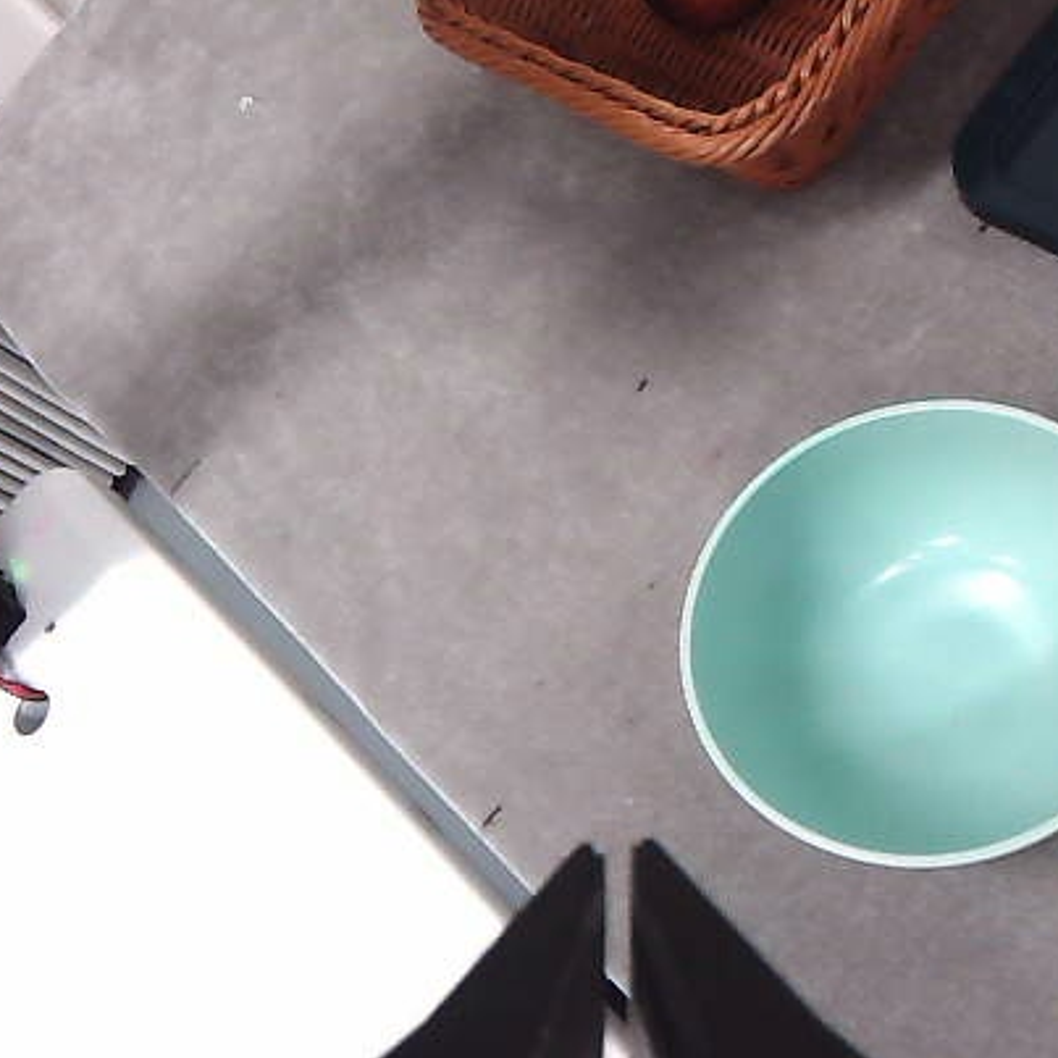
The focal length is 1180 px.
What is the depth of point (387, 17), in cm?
55.0
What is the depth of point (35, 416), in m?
1.465
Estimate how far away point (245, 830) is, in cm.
42.5
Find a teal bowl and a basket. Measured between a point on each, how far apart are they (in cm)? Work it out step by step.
Teal bowl: at (938, 613), depth ≈ 33.8 cm
Basket: at (762, 101), depth ≈ 35.3 cm
Gap across the image ≈ 16.0 cm
Depth gap = 35.3 - 33.8 = 1.5 cm
Straight-line distance = sqrt(gap across the image^2 + depth gap^2) = sqrt(16.0^2 + 1.5^2) = 16.1 cm
